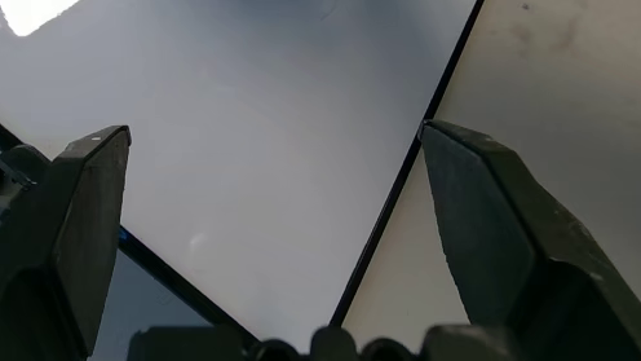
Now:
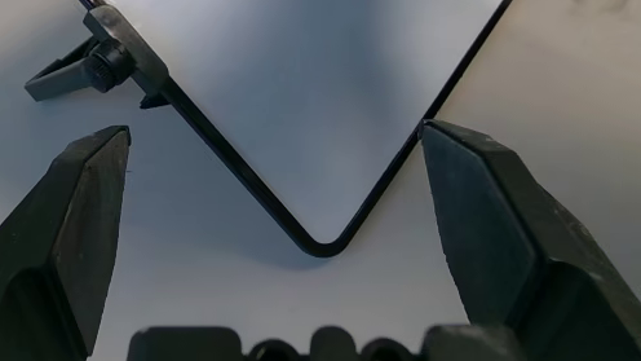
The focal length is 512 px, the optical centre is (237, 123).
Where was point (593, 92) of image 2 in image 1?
[555, 133]
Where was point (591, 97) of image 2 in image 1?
[553, 139]
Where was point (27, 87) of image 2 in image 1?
out of view
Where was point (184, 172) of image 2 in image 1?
[139, 280]
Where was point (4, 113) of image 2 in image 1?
out of view
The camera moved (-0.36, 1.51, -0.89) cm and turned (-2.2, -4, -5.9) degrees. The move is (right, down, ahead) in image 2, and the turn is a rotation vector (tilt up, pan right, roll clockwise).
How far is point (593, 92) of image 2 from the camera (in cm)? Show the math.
Same point in image 1: (555, 133)
Lens distortion: small
Without the rotation = (555, 133) rotated by (2.2, 4, 5.9) degrees = (604, 149)
Disparity in y = 149 - 92 = 57 px
Pixels from centre = 149 - 123 = 26 px
Depth = (focal length * move down - pixels from centre * move ahead) / disparity = (512 * 1.51 - 26 * (-0.89)) / 57 = (773.12 - (-23.14)) / 57 = 796.26 / 57 = 14.0 cm
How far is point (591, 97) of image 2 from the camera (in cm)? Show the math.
Same point in image 1: (553, 139)
Lens distortion: small
Without the rotation = (553, 139) rotated by (2.2, 4, 5.9) degrees = (601, 155)
Disparity in y = 155 - 97 = 58 px
Pixels from centre = 155 - 123 = 32 px
Depth = (focal length * move down - pixels from centre * move ahead) / disparity = (512 * 1.51 - 32 * (-0.89)) / 58 = (773.12 - (-28.48)) / 58 = 801.6 / 58 = 13.8 cm
